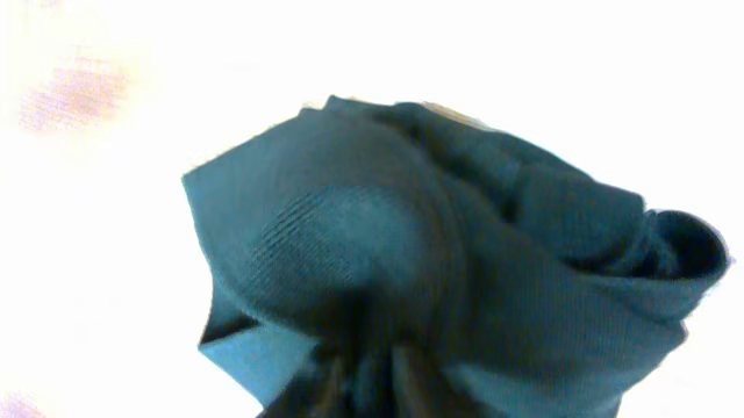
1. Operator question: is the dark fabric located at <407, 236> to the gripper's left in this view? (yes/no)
no
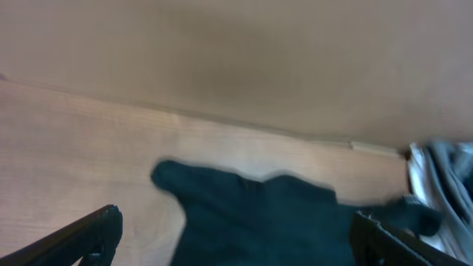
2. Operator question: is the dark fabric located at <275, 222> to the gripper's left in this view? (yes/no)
no
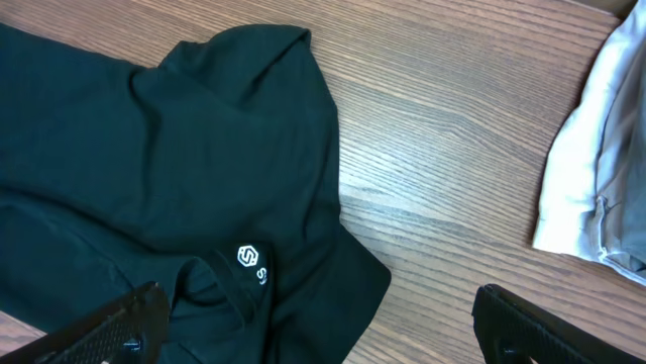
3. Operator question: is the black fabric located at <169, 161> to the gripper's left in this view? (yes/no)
yes
